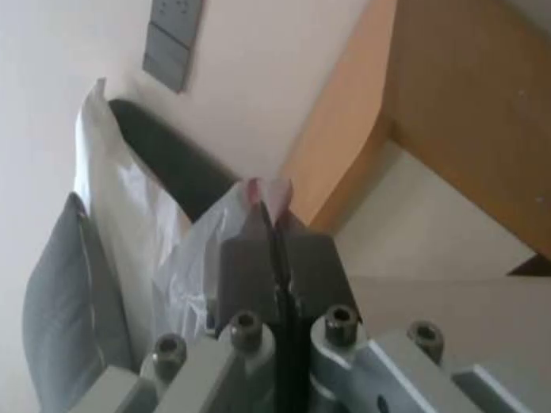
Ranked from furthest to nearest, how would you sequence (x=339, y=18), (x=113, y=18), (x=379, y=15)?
(x=113, y=18) → (x=339, y=18) → (x=379, y=15)

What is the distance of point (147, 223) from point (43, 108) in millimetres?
408

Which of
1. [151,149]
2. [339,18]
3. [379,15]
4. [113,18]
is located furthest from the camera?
[151,149]

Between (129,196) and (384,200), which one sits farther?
(129,196)

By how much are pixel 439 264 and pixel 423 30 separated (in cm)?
17.7

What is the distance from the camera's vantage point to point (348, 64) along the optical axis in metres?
0.549

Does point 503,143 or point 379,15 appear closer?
point 503,143

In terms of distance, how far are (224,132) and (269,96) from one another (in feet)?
0.413

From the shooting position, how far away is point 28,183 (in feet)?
3.571

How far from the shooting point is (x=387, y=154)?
12.89 inches

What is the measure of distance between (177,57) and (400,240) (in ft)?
1.736

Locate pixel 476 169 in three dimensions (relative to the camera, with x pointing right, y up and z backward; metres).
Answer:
(0.162, 0.023, -0.332)

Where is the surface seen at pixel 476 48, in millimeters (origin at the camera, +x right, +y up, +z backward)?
(215, 128, -442)

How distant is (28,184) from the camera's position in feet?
3.588

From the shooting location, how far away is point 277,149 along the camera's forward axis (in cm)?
78.4

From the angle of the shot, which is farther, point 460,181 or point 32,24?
point 32,24

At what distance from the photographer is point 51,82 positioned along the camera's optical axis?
2.814 ft

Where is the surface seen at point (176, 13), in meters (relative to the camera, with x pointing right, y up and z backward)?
(-0.180, 0.262, -0.687)

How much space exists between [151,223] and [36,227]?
701mm

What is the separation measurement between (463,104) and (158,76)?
1.909ft

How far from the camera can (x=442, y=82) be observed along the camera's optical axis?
37.4cm

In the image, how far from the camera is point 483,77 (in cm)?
41.6

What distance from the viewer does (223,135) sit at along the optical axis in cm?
80.5
